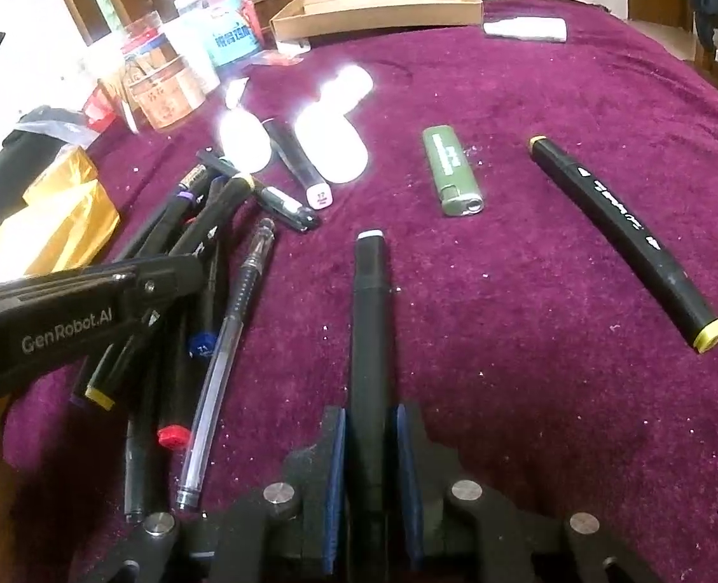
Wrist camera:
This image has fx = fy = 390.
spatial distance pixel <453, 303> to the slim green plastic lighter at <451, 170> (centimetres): 7.9
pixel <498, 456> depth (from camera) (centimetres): 11.1
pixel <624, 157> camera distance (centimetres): 19.1
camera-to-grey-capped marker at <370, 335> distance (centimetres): 14.1
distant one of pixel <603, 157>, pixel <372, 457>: pixel <603, 157>
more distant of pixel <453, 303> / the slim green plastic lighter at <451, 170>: slim green plastic lighter at <451, 170>
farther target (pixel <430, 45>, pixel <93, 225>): pixel <430, 45>
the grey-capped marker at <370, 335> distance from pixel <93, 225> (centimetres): 24.7
